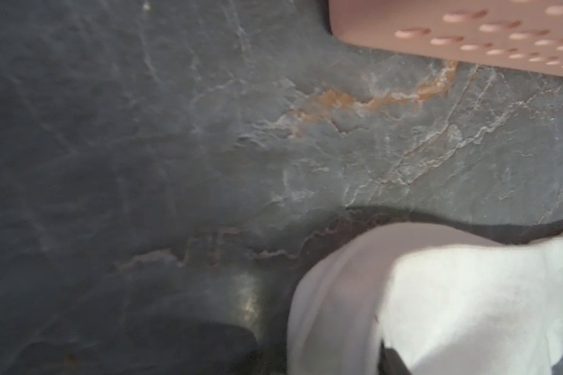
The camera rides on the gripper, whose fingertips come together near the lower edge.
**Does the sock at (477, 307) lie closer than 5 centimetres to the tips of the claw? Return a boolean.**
false

